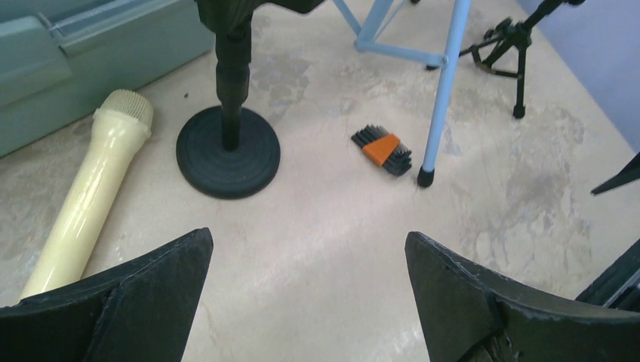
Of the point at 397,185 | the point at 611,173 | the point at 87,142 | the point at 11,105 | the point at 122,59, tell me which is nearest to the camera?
the point at 11,105

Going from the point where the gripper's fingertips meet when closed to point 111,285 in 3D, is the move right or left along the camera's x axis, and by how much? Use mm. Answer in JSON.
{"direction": "left", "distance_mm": 46}

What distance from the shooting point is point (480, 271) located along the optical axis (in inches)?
3.75

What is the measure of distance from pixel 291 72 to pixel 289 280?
0.260 m

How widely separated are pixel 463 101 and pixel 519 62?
0.292ft

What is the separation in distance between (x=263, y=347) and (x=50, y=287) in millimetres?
180

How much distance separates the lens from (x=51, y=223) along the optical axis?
0.291 m

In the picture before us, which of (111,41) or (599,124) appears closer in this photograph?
(111,41)

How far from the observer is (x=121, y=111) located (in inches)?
11.69

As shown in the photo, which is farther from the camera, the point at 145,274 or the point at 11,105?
the point at 11,105

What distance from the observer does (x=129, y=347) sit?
8.4cm

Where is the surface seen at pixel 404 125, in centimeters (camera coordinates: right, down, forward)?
(11.0, -7.7, 44.3)

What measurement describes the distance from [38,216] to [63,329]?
30.7 centimetres

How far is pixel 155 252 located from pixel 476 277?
0.101 meters

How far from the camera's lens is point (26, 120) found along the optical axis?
27.6 centimetres

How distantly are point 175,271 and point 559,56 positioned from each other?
0.745m

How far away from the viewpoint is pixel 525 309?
0.206 feet

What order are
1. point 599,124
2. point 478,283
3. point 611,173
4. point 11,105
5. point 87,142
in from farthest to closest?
1. point 599,124
2. point 611,173
3. point 87,142
4. point 11,105
5. point 478,283

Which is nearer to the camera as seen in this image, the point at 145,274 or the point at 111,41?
the point at 145,274

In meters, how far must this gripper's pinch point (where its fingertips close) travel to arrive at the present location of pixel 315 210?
0.216

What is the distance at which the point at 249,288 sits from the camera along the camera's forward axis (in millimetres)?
317

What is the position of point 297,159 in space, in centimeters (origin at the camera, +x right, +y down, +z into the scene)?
(-3.1, -2.7, 38.1)

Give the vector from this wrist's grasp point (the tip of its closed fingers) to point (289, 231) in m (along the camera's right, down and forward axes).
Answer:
(-0.030, 0.028, 0.200)

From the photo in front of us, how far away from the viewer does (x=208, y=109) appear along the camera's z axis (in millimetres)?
356

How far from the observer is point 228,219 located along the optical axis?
0.335 meters

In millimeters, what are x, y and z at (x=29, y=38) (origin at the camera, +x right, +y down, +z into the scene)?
(-195, -95, 214)

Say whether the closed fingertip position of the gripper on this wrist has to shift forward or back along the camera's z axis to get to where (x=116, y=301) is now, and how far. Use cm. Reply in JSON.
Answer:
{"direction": "back", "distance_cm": 7.0}
